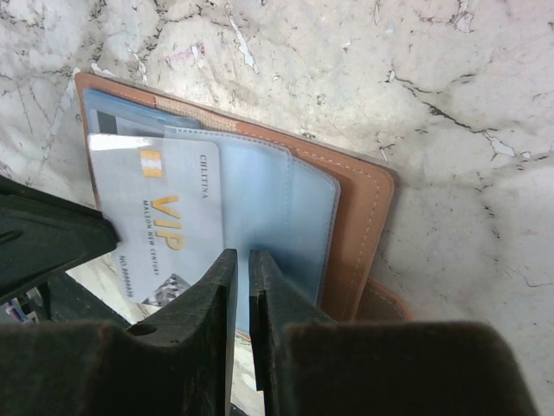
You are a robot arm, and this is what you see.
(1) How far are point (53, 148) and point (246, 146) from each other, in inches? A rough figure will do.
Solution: I'd say 6 in.
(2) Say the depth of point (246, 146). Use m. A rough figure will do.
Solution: Maybe 0.13 m.
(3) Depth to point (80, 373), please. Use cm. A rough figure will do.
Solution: The depth is 3 cm.
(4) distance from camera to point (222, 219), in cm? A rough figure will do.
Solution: 15 cm.
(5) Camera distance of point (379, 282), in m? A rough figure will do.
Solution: Roughly 0.13 m.
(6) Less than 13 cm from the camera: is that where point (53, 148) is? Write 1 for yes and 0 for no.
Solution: 0
